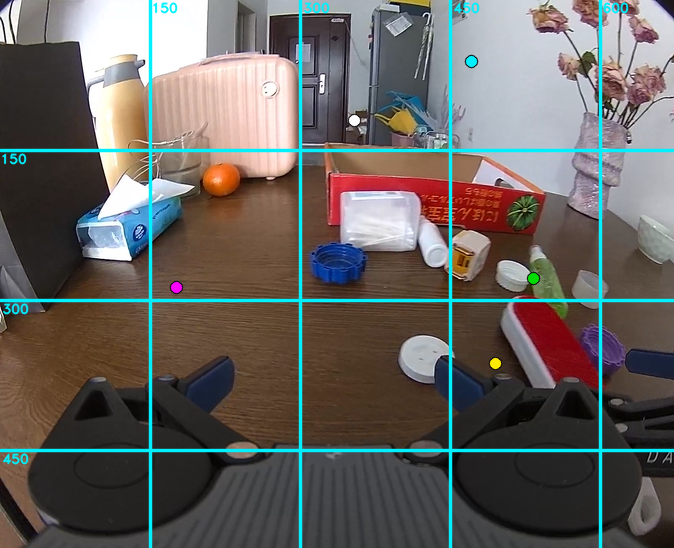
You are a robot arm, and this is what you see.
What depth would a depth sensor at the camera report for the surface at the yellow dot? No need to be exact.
around 218 millimetres
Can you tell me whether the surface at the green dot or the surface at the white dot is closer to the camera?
the surface at the green dot
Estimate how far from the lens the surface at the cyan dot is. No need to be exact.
around 1524 millimetres
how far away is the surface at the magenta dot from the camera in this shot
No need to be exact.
around 287 millimetres
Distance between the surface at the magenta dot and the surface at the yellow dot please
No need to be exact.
around 298 millimetres
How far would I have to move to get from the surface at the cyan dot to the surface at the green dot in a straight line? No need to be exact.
around 1989 millimetres
